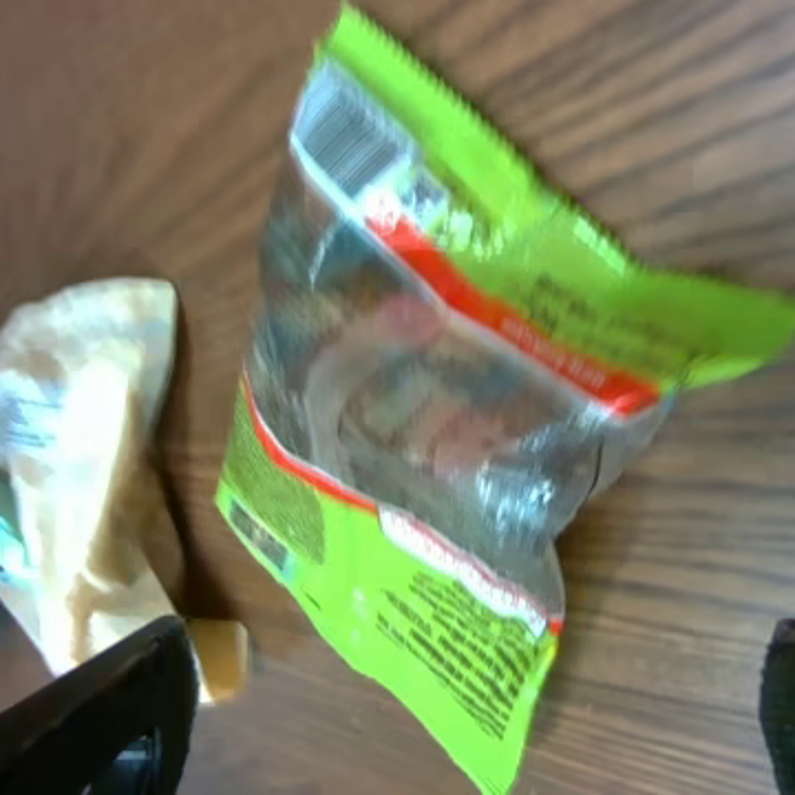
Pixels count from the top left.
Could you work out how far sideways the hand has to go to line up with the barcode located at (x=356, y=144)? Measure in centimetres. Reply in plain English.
Lining my fingers up with the barcode located at (x=356, y=144) takes a sideways move of 3.0 centimetres to the left.
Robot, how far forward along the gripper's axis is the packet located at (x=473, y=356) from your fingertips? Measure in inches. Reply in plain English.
The packet located at (x=473, y=356) lies ahead of the gripper tips, along the gripper axis, by 3.3 inches.
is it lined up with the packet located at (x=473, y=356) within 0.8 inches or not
yes
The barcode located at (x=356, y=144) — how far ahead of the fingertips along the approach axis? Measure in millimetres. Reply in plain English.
Measured along the approach axis, the fingertips are short of the barcode located at (x=356, y=144) by 111 millimetres.
